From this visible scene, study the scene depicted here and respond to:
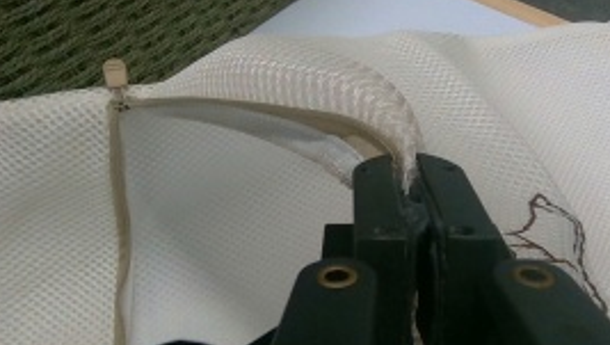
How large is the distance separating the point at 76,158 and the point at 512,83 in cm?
27.4

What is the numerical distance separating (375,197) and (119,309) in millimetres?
217

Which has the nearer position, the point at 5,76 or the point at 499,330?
the point at 499,330

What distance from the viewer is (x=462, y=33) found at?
38.9 centimetres

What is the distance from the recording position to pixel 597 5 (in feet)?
4.385

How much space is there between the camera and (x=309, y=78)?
0.156 meters

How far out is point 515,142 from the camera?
23.3cm

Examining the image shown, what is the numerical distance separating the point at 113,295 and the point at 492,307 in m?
0.239

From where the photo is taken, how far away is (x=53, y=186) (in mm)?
238

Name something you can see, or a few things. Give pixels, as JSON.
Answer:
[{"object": "mesh hem", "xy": [407, 147]}]

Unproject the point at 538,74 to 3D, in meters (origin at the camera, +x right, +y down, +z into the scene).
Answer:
(0.166, -0.070, 0.336)

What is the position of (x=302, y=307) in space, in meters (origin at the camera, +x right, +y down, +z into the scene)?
(0.000, 0.018, 0.065)

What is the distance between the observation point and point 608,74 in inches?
12.71

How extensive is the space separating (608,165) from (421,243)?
0.261 m

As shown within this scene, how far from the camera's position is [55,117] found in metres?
0.224

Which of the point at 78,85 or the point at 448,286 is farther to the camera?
the point at 78,85

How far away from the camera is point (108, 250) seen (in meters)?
0.259

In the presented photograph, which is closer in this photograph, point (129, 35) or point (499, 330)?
point (499, 330)
